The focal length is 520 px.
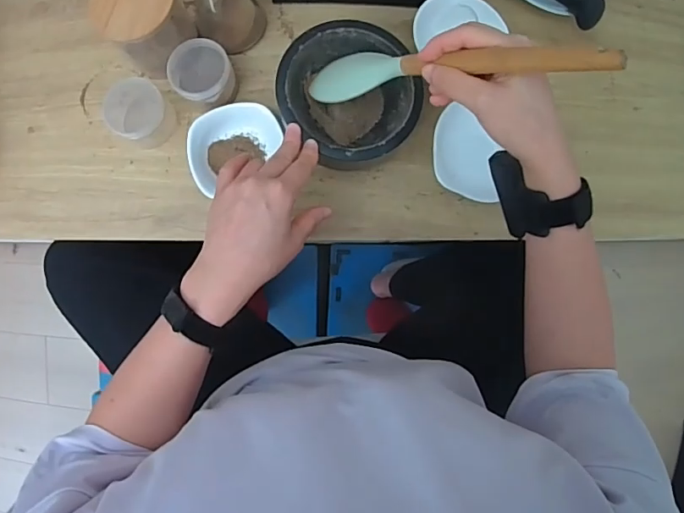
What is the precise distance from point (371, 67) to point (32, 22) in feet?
1.477

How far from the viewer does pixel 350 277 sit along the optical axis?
114.7cm

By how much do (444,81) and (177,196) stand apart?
0.325 metres

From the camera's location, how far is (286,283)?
1107 mm

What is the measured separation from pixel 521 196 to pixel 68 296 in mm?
577

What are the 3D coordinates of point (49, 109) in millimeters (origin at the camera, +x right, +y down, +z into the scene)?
(-344, -177, 534)

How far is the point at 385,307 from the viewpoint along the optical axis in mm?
1042

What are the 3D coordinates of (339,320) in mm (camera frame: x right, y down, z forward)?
(-5, 141, 1145)

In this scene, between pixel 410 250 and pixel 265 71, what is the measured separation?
65.6cm

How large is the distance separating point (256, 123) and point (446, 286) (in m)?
0.598

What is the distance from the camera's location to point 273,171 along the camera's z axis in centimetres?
41.5

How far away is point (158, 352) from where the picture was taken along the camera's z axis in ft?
1.283

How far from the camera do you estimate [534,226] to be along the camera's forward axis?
0.382 m

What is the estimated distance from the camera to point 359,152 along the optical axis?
46.9 cm

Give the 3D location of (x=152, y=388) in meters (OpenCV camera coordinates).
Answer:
(-0.148, 0.108, 0.387)

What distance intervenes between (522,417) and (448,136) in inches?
11.54

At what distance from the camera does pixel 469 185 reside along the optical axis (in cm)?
54.9

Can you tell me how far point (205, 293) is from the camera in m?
0.382
